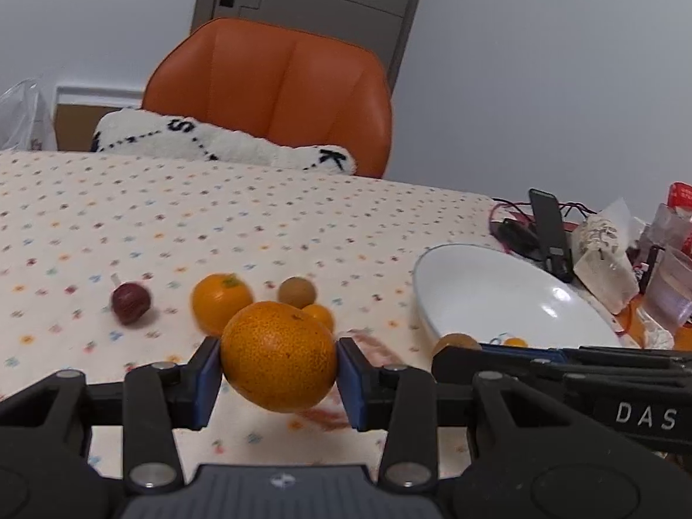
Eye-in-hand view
Q: If a printed copy of the photo were rotated by 180 degrees twice, where would the plate at (489, 295) be, right or left?
A: right
Q: Were both items moved onto the same ray from the camera without changing their distances, which would be the occluded one, the brown fruit at (297, 292) or the big orange at (277, 353)?
A: the brown fruit
